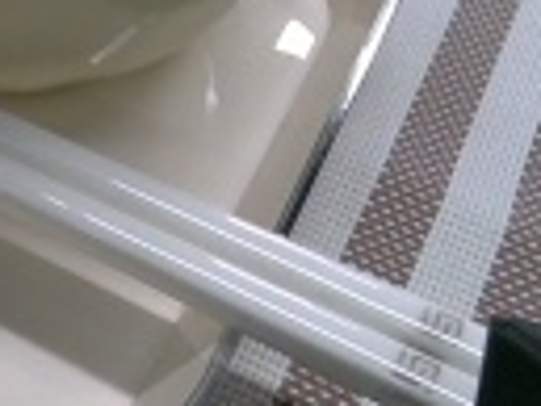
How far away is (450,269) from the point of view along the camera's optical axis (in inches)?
6.40

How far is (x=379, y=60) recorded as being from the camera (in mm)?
193

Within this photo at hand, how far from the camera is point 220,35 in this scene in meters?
0.181

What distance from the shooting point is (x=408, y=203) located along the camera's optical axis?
169mm

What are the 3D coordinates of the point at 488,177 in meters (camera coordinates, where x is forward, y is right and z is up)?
(0.179, 0.037, 0.004)

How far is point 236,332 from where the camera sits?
120 millimetres

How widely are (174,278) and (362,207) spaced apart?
57 millimetres

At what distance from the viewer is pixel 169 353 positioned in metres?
0.132

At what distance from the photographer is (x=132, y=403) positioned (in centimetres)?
12.7

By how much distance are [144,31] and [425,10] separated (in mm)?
86

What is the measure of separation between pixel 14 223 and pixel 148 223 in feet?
0.102

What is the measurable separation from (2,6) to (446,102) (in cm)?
9.7

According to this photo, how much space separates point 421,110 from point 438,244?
0.105 feet

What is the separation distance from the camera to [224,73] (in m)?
0.175

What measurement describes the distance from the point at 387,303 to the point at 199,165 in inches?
2.01

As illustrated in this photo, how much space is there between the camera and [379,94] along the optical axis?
186mm

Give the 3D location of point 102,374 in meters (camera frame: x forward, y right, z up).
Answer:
(0.128, -0.024, -0.024)

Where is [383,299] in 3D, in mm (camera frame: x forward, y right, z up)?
(119, 13, -12)
